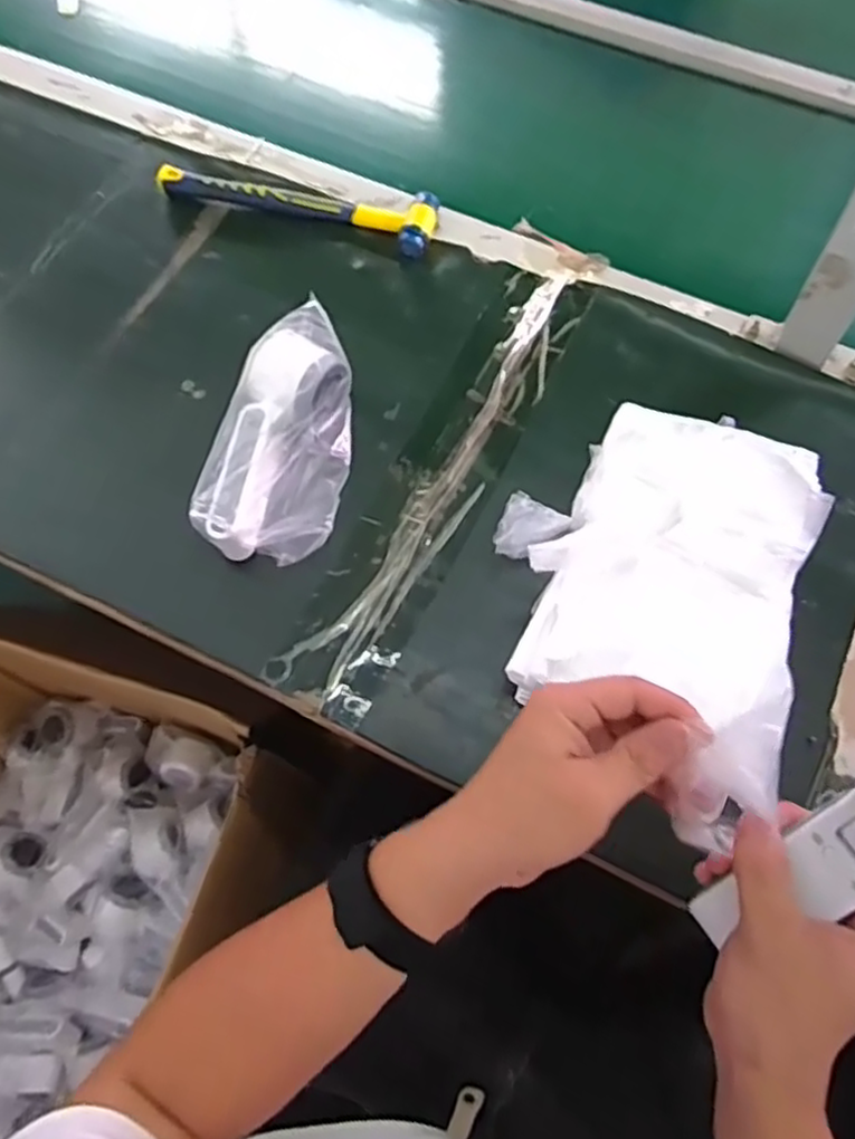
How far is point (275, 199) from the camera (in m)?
0.65
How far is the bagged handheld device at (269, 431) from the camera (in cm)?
53.5
